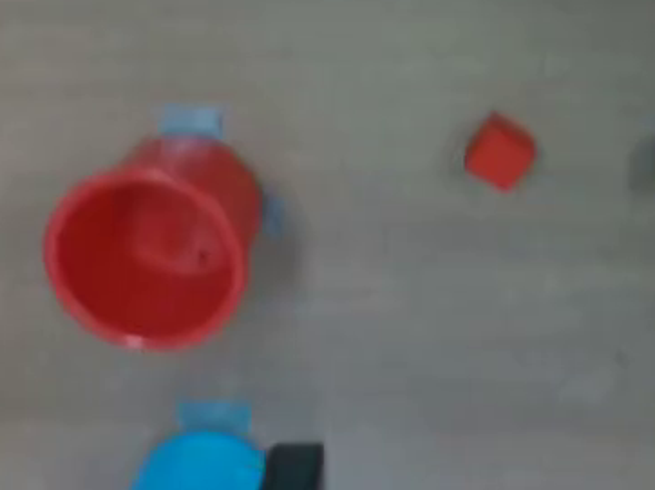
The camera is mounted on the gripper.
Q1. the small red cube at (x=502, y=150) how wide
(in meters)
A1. 0.032 m

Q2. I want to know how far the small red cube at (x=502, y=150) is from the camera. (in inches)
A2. 21.0 in

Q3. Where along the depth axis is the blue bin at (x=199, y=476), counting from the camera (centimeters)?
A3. 58.0 cm

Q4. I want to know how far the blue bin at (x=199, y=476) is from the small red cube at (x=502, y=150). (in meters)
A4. 0.236 m

